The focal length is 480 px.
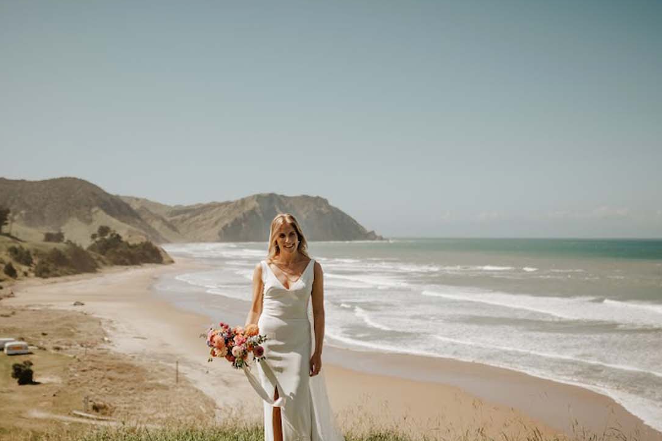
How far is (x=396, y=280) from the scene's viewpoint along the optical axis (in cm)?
4511

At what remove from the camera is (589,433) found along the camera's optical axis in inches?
411

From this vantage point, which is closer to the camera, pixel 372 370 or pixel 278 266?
pixel 278 266

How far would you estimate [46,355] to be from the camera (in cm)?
1690

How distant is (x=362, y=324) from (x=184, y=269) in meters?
48.5

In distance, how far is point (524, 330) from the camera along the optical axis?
2168 cm

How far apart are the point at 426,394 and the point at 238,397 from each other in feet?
17.5

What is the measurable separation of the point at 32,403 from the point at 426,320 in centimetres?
1785

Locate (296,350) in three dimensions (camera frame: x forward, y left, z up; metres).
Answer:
(4.54, 0.34, -1.24)

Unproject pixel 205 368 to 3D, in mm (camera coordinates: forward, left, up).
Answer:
(16556, 4473, -5248)

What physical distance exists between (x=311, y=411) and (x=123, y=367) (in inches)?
543

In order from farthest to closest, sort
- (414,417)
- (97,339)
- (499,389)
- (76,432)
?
(97,339)
(499,389)
(414,417)
(76,432)

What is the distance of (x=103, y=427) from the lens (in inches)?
389

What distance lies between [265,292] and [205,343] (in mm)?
18189

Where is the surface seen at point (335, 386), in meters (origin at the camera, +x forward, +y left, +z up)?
(14.17, -0.10, -4.91)

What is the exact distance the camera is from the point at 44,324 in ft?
76.0

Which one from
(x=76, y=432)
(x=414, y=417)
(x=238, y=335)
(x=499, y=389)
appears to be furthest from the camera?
(x=499, y=389)

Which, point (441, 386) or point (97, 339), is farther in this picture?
point (97, 339)

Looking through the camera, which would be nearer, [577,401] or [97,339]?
[577,401]

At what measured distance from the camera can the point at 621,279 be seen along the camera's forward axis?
4565cm

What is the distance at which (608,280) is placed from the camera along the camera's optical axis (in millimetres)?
44371

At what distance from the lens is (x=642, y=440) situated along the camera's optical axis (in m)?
10.0

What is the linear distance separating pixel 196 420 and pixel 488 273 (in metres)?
47.6
